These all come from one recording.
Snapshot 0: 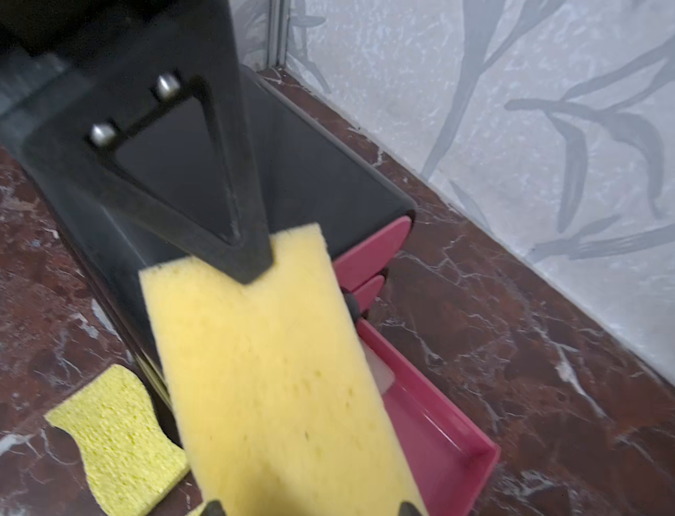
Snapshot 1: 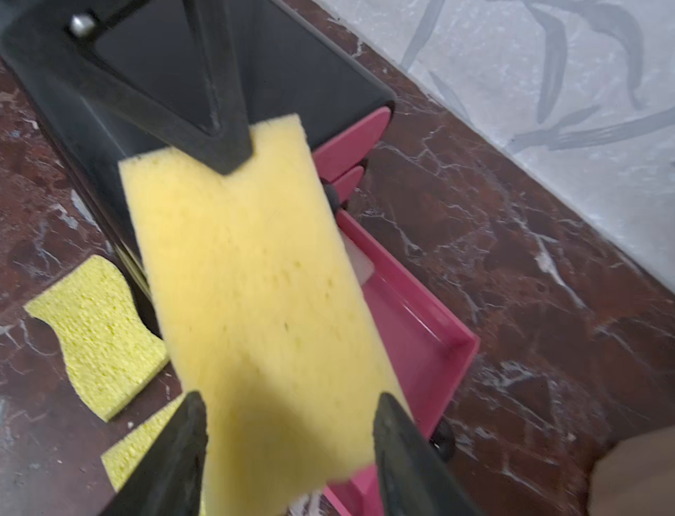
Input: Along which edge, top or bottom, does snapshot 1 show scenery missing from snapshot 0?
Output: bottom
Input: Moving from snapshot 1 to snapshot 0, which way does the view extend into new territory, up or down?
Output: up
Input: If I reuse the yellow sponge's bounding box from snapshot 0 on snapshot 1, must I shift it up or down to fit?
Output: up
